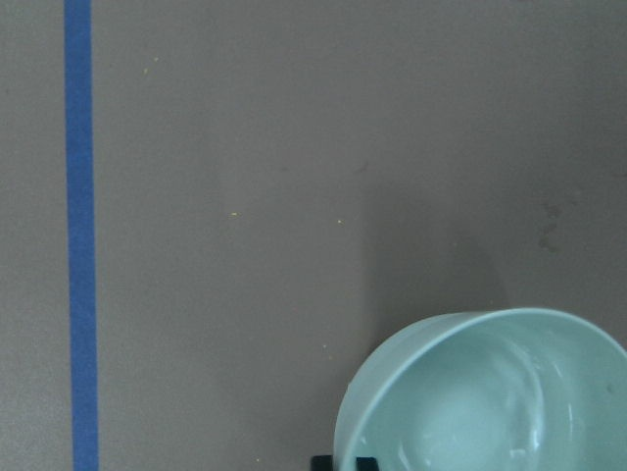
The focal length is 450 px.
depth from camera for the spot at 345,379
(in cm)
19.8
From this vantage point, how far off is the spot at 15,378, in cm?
18.3
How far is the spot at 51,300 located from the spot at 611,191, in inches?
9.7
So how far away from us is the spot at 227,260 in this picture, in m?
0.189
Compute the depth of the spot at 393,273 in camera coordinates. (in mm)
196
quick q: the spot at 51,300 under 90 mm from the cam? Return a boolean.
false
